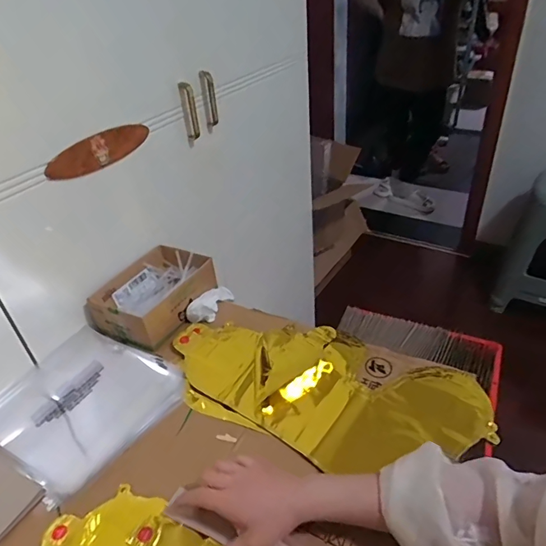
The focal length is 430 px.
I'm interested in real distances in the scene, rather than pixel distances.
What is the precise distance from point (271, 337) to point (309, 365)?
7.8 centimetres

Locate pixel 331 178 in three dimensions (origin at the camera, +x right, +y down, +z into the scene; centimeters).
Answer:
(24.3, -39.2, 179.7)

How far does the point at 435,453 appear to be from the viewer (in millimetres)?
449

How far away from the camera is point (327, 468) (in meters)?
0.52

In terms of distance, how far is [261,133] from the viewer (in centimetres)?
128.9

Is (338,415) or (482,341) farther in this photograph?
(482,341)

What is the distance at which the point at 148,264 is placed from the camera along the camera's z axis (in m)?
0.81

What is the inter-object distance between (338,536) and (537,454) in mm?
1749

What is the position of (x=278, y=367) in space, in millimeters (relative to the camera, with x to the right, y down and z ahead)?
(8, 140, 641)

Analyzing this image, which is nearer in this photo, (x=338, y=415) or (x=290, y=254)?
(x=338, y=415)

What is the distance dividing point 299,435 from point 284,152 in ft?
3.23

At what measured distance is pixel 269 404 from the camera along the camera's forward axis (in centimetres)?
60.7

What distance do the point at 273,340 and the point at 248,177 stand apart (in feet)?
2.89

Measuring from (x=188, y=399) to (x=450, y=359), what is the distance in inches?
27.34

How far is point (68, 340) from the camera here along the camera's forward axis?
27.97 inches

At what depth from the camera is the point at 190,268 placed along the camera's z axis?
0.79 meters

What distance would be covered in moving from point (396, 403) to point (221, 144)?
1019 mm

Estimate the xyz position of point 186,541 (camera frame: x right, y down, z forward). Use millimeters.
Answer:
(-91, 282, 454)

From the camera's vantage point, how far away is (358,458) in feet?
1.73

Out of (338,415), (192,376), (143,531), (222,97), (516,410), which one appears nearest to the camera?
(143,531)

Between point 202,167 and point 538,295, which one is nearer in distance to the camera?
point 202,167

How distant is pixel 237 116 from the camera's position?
125.1cm

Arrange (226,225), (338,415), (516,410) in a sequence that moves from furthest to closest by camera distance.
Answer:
1. (516,410)
2. (226,225)
3. (338,415)
